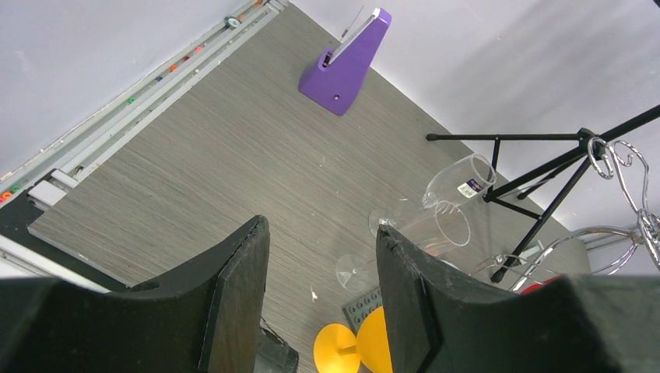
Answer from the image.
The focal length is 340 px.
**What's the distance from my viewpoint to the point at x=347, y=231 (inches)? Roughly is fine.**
22in.

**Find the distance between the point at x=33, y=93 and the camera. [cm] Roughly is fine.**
35cm.

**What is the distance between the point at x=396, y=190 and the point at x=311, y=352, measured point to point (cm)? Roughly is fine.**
36cm.

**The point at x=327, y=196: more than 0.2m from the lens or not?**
Yep.

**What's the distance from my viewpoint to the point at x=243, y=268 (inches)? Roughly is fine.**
4in.

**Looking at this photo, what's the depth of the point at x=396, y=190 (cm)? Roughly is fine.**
68cm.

